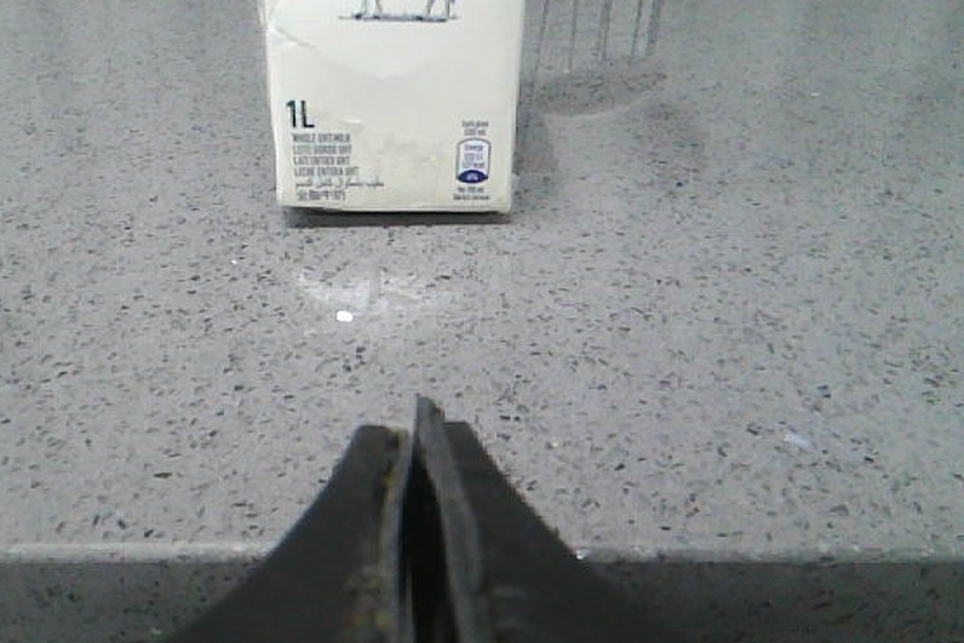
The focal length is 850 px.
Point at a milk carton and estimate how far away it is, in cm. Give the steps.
Position in the image: (391, 0)
Edge pixels: (268, 58), (518, 58)
Size in the image = 518 - 268 = 250 px
True size ≈ 7.2 cm
Distance from the camera = focal length * true size / size in the image = 850 * 7.2 / 250 = 24.5 cm
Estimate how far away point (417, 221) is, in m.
0.28
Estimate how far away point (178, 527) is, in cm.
17.1
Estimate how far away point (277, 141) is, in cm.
25.8
